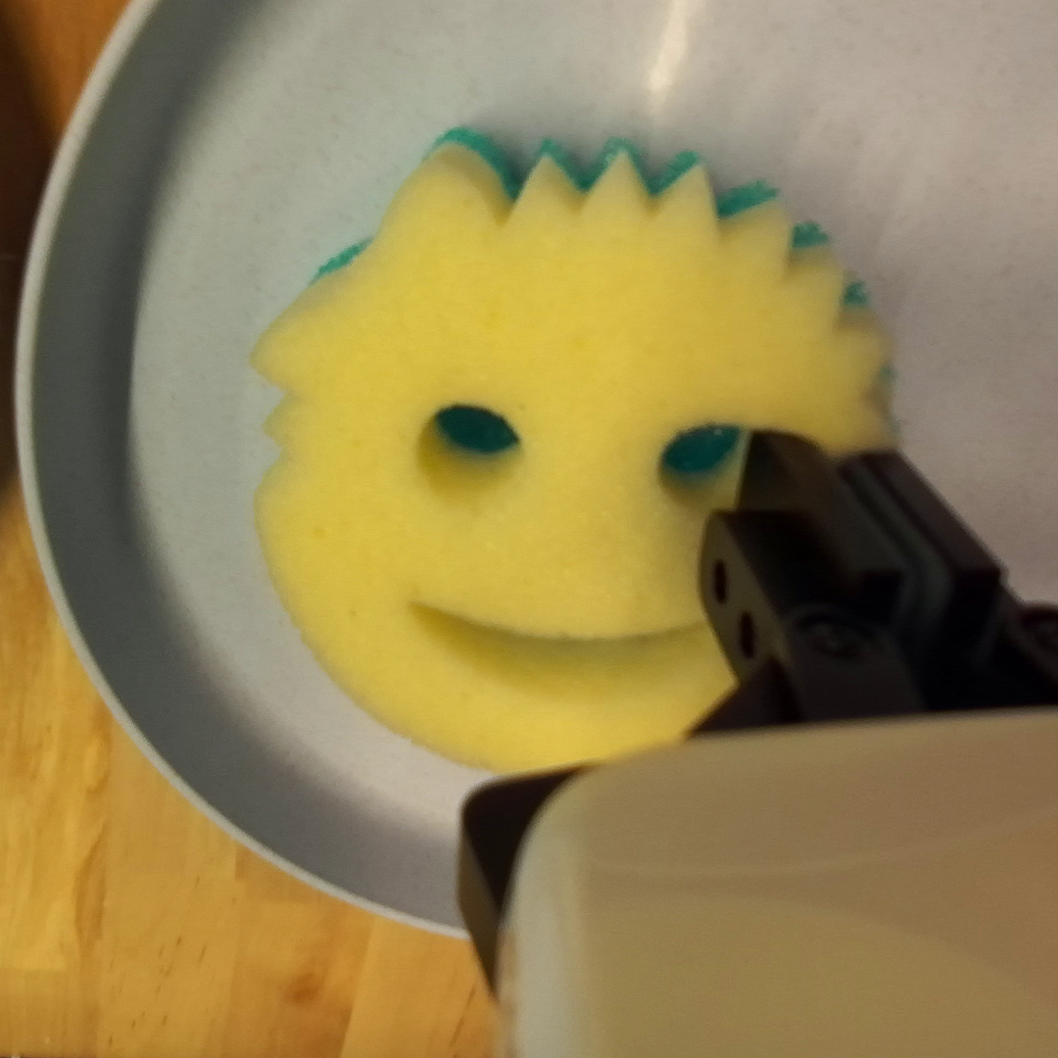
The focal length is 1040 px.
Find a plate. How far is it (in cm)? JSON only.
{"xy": [224, 234], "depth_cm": 17.7}
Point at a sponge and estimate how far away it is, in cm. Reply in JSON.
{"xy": [578, 530], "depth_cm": 15.5}
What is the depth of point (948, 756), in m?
0.076
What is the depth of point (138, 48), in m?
0.144
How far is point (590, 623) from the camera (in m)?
0.161
